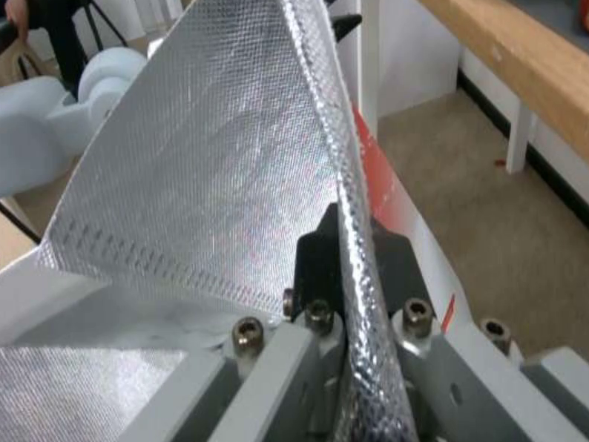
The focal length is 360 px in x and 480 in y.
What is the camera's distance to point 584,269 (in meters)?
0.938

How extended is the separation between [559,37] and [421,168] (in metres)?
1.101

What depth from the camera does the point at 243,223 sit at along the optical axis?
188mm

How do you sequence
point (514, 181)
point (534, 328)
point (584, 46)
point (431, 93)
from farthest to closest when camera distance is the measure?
point (431, 93), point (514, 181), point (534, 328), point (584, 46)

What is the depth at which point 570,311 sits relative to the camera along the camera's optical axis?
2.909 feet

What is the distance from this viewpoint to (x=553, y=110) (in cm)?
21.6

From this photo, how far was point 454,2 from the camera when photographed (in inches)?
11.92

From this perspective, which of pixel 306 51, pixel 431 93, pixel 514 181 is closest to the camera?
pixel 306 51

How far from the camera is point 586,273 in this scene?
0.931 meters

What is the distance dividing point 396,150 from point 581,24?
3.823 ft

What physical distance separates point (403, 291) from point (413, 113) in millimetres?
1503

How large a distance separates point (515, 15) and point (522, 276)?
88.1cm

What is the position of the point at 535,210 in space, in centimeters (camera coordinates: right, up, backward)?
(75.9, 2.3, -108.0)

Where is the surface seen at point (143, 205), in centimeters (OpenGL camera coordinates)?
(-7.4, 0.6, -18.3)

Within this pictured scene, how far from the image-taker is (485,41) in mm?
272

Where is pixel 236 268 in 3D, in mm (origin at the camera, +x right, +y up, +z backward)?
(-30, -19, -192)

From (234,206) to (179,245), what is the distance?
3.2cm

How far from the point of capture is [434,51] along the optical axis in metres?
1.393

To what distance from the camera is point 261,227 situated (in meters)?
0.187

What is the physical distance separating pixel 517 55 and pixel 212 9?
207mm

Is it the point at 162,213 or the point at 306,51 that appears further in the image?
the point at 162,213

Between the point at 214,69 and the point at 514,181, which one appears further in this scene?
the point at 514,181

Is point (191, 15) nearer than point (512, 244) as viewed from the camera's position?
Yes
